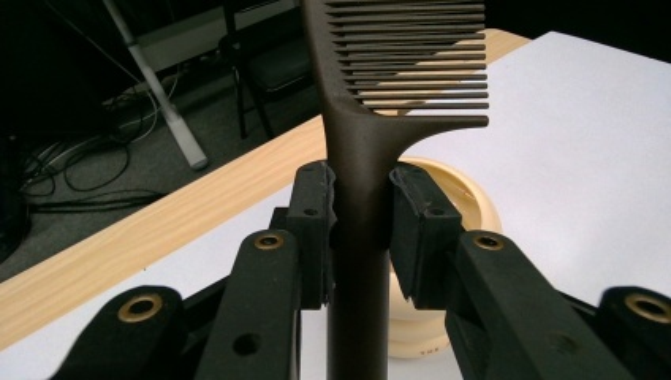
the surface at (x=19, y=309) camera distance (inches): 12.3
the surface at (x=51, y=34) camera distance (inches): 44.2
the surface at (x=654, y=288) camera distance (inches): 9.4
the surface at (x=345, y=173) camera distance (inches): 3.9
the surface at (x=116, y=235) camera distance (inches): 14.1
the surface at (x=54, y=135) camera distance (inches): 61.4
